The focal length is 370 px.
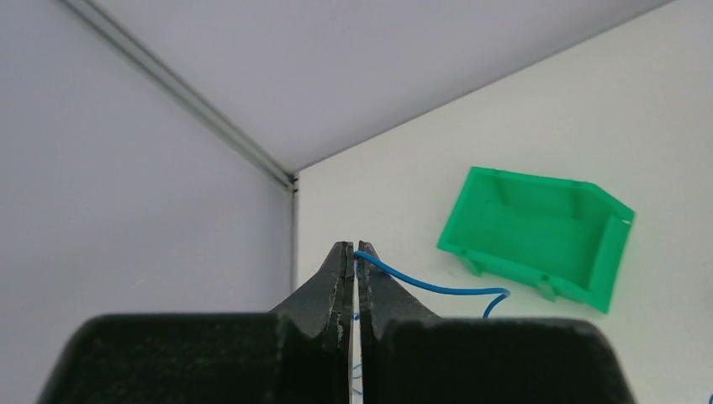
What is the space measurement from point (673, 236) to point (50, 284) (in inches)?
25.75

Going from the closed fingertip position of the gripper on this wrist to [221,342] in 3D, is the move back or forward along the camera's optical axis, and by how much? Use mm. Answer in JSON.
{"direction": "back", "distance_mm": 117}

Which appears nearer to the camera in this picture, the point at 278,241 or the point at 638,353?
the point at 638,353

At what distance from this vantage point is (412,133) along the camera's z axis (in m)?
0.670

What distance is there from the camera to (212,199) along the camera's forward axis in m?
0.606

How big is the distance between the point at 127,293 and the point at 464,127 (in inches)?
21.27

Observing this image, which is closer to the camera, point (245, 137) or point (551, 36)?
point (551, 36)

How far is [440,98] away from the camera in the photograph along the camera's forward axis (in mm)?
671

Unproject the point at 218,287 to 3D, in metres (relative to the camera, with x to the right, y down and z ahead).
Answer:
(-0.218, 0.124, 0.552)

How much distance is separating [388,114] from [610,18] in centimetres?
38.2

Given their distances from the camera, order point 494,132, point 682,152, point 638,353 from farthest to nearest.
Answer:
point 494,132 → point 682,152 → point 638,353

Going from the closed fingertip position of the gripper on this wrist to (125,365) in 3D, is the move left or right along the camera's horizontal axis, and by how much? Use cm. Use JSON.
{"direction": "left", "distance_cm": 1.9}

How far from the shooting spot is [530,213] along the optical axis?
1.583ft

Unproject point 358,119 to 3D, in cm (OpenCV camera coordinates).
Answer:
(-0.6, -16.5, 70.4)

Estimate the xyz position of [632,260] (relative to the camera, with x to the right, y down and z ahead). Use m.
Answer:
(0.301, 0.061, 0.401)

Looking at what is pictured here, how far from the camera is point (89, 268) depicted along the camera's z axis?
0.399 meters

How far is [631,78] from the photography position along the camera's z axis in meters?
0.504

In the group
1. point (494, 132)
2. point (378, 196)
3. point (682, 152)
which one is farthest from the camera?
point (378, 196)

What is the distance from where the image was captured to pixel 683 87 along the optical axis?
463 millimetres

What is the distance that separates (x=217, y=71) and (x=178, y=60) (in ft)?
0.195

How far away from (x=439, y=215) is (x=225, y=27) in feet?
1.404

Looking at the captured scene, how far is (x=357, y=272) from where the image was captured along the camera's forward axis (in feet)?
0.352

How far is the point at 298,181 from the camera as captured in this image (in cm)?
77.4

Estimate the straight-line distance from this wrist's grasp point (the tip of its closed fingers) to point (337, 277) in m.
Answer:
0.048

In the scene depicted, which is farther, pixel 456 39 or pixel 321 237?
pixel 321 237

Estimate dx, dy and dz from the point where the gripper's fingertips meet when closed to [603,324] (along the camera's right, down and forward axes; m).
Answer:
(0.260, 0.108, 0.237)

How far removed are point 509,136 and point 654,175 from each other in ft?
0.627
